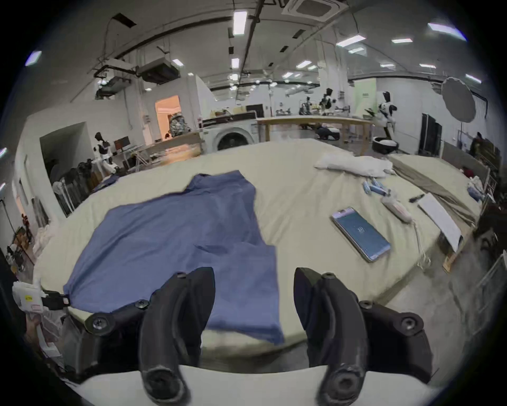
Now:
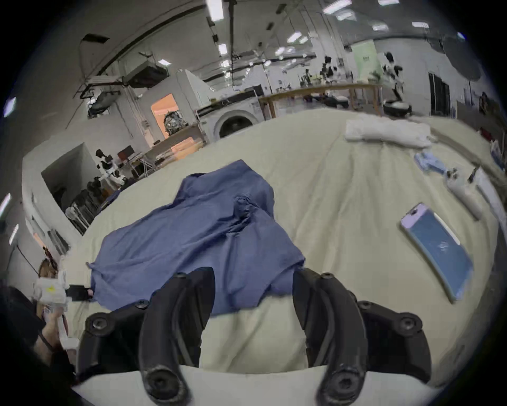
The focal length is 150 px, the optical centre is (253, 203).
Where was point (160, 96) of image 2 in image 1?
[166, 95]
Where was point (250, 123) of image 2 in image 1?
[246, 142]
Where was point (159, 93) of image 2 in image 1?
[167, 92]
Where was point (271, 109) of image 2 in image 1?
[266, 132]
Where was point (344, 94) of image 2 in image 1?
[337, 127]
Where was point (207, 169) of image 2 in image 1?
[210, 172]
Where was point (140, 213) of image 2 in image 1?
[148, 196]
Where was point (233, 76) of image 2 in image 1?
[238, 90]
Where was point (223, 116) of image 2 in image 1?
[223, 131]
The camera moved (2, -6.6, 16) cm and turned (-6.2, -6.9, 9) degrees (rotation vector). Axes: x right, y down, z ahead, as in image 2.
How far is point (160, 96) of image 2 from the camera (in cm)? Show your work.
Same point in image 1: (166, 95)
Lens distortion: too large to triangulate
Depth ≈ 432.6 cm
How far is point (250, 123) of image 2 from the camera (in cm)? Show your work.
Same point in image 1: (246, 142)
Lens distortion: too large to triangulate
Depth ≈ 136.4 cm
